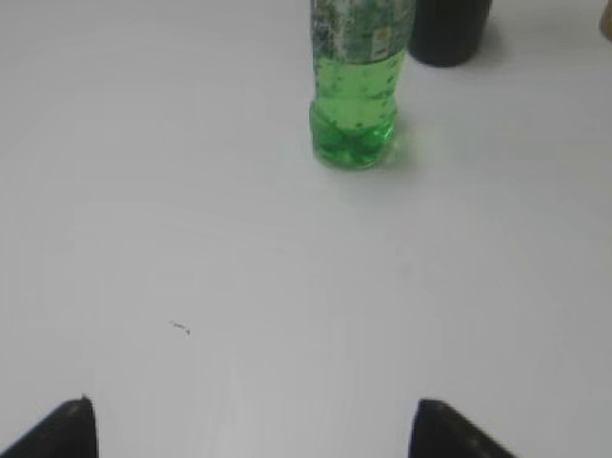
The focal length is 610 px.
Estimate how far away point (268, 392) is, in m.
0.364
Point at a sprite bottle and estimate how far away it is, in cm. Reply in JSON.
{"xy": [358, 36], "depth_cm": 34.2}
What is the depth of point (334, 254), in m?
0.415
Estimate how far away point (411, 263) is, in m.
0.405
